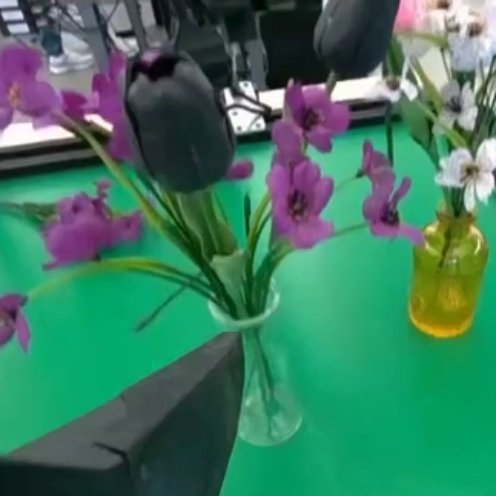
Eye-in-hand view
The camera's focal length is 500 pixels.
**Which of these is tinier in real life, the dark bloom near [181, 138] or the yellow vase?**
the dark bloom

**Thinking about the yellow vase, would the dark bloom need to go farther away from the camera or closer to the camera to end up in the same spot?**
farther

**Which direction on screen, down or up, brings the yellow vase to the dark bloom?**
up

